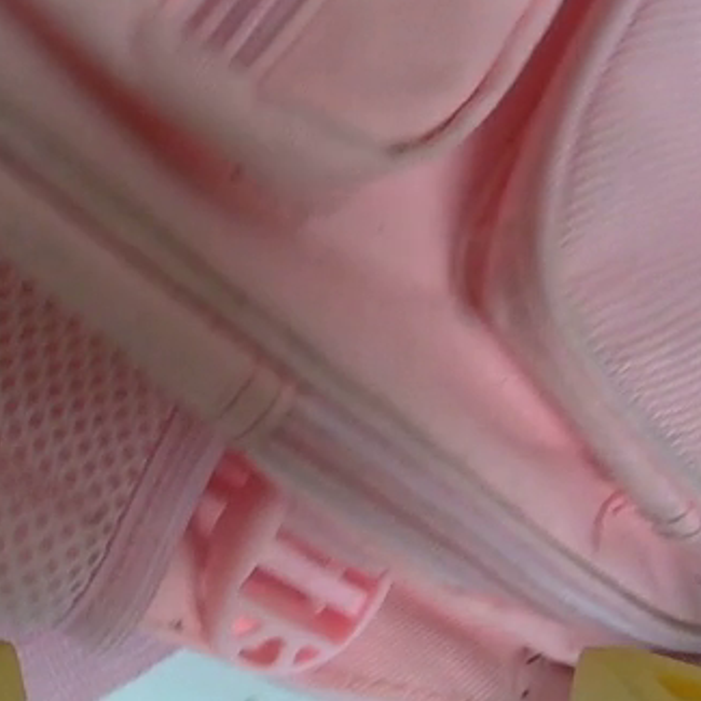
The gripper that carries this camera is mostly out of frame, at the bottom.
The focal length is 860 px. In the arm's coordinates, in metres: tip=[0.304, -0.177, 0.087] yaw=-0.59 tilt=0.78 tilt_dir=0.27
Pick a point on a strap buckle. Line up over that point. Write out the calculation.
Strap buckle: at (292, 596)
Going straight down, the gripper lands at: (147, 623)
Gap right in the image ≈ 0.025 m
Gap up in the image ≈ 0.002 m
Image right, in the arm's axes = (cos(yaw), sin(yaw)) = (cos(-0.59), sin(-0.59)) = (0.831, -0.556)
Image up, in the arm's axes = (-sin(yaw), cos(yaw)) = (0.556, 0.831)
Move = gap right × image right + gap up × image up = 0.025 × (0.831, -0.556) + 0.002 × (0.556, 0.831) = (0.022, -0.012) m
Target = tip + move = (0.304, -0.177) + (0.022, -0.012) = (0.326, -0.189) m
Length of the move = √(0.022² + (-0.012)²) = 0.025 m
Lined up before moving (within 0.02 m)? 0.025 ≥ 0.02, so no
